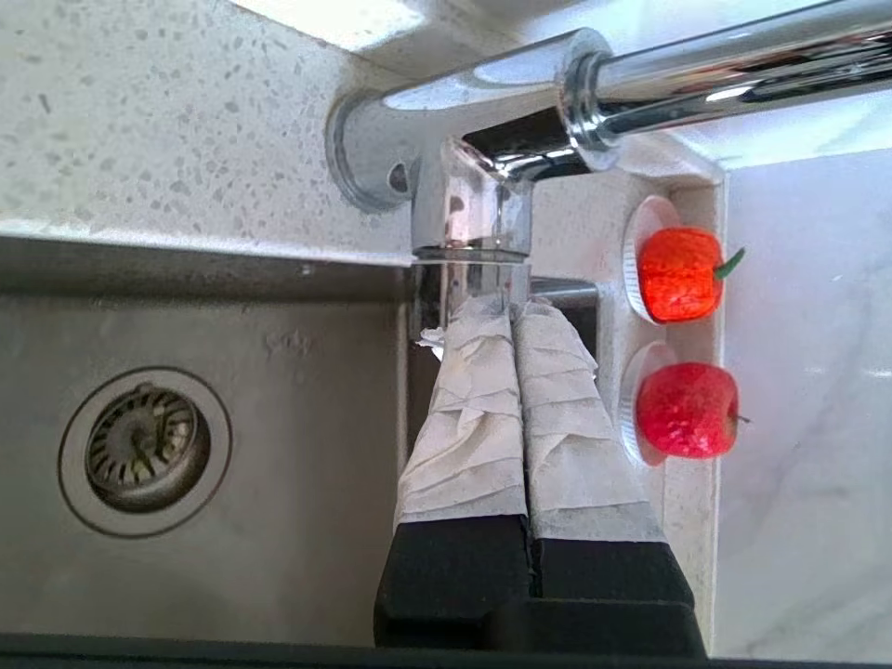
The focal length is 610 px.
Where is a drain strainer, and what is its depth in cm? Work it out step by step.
Pixel: (145, 444)
Edge pixels: (61, 452), (229, 452)
Apparent size = 229 - 61 = 168 px
Real size: about 11.0 cm
Depth = focal length * real size / apparent size = 610 * 11.0 / 168 = 39.9 cm
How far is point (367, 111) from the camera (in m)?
0.258
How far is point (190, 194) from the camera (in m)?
0.224
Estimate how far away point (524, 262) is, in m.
0.239
